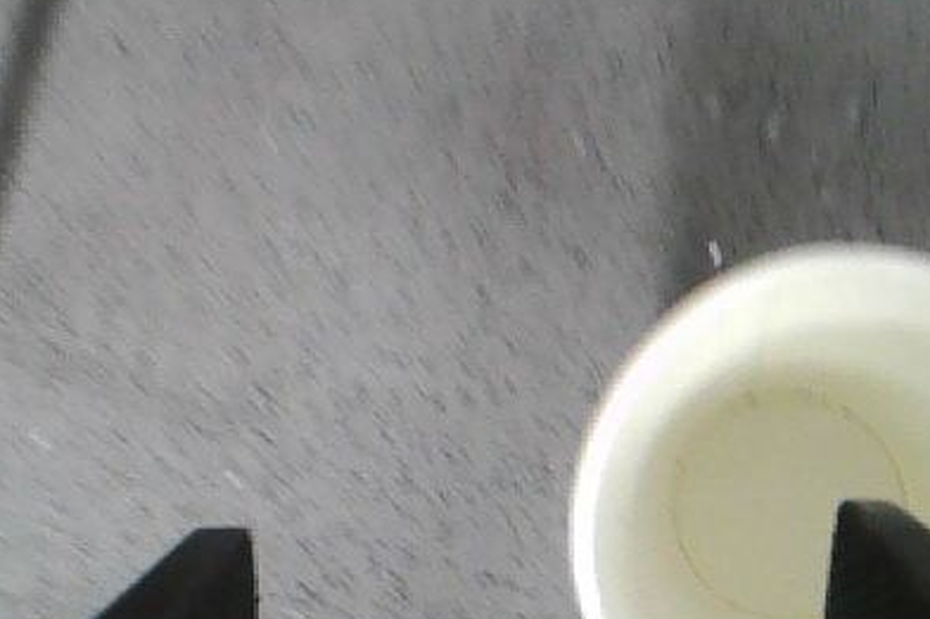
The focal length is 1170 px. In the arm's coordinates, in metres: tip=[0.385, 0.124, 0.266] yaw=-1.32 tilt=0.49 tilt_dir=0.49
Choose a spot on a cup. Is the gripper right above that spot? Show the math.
Cup: pixel (753, 489)
Going straight down, the gripper lands at: (588, 522)
Offset right in the image ≈ 0.033 m
Offset up in the image ≈ 0.001 m
Image right, in the arm's axes = (cos(yaw), sin(yaw)) = (cos(-1.32), sin(-1.32)) = (0.248, -0.969)
Image up, in the arm's axes = (-sin(yaw), cos(yaw)) = (0.969, 0.248)
Move = offset right × image right + offset up × image up = 0.033 × (0.248, -0.969) + 0.001 × (0.969, 0.248) = (0.009, -0.032) m
Target = tip + move = (0.385, 0.124) + (0.009, -0.032) = (0.394, 0.092) m
Length of the move = √(0.009² + (-0.032)²) = 0.033 m
Lined up (within 0.02 m)? 0.033 ≥ 0.02, so no
